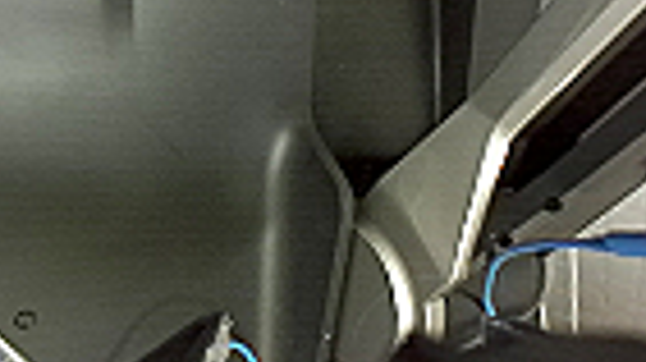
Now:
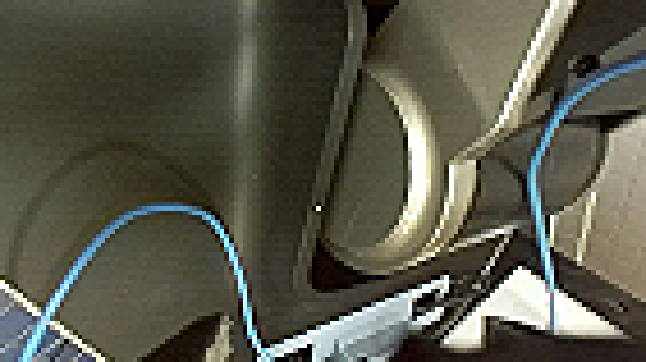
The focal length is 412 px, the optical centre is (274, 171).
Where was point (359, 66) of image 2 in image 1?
[352, 226]
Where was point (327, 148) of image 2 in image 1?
[332, 288]
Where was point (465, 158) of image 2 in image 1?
[434, 296]
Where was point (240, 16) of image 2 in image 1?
[262, 196]
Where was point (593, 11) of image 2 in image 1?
[500, 199]
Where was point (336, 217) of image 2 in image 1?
[343, 342]
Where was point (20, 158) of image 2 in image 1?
[110, 318]
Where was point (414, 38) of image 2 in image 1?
[388, 210]
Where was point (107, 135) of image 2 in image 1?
[170, 293]
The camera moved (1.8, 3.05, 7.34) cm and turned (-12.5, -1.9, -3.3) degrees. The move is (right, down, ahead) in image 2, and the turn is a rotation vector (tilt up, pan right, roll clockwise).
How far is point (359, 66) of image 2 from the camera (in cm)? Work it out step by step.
Match in image 1: (352, 226)
Lens distortion: small
With the camera's turn undone = (352, 226) rotated by (12.5, 1.9, 3.3) degrees = (365, 141)
Disparity in y = 141 - 66 = 75 px
Pixels from centre = 141 - 171 = -30 px
Depth = (focal length × move down - pixels from centre × move ahead) / disparity = (412 × 3.05 - (-30) × 7.34) / 75 = (1256.6 - (-220.2)) / 75 = 1476.8 / 75 = 19.7 cm
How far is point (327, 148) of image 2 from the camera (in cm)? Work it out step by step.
Match in image 1: (332, 288)
Lens distortion: small
With the camera's turn undone = (332, 288) rotated by (12.5, 1.9, 3.3) degrees = (340, 199)
Disparity in y = 199 - 148 = 51 px
Pixels from centre = 199 - 171 = 28 px
Depth = (focal length × move down - pixels from centre × move ahead) / disparity = (412 × 3.05 - 28 × 7.34) / 51 = (1256.6 - 205.52) / 51 = 1051.08 / 51 = 20.6 cm
